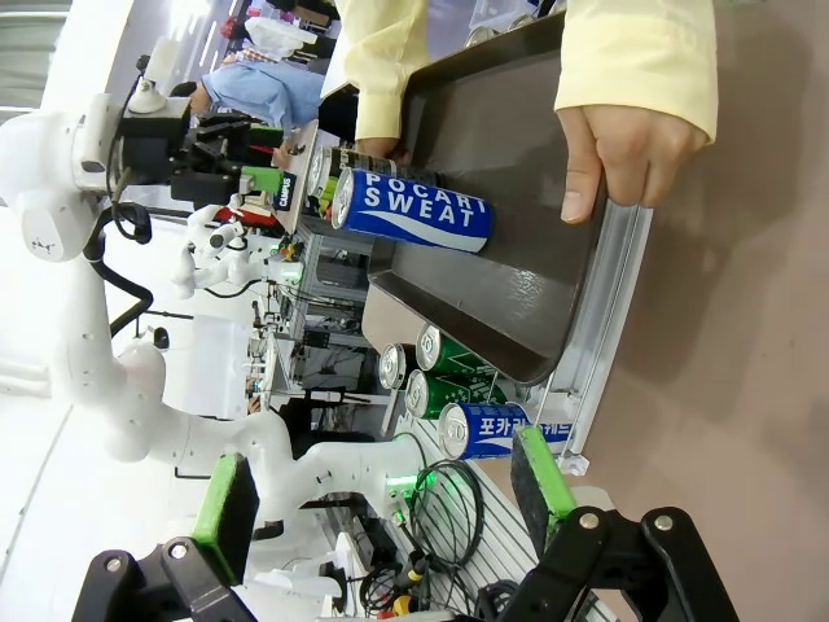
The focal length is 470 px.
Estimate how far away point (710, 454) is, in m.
0.32
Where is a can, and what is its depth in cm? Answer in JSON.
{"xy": [376, 204], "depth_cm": 37.1}
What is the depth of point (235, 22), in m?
4.16
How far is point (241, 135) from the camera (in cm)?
43.9
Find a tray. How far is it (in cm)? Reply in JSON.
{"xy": [482, 126], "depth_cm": 44.0}
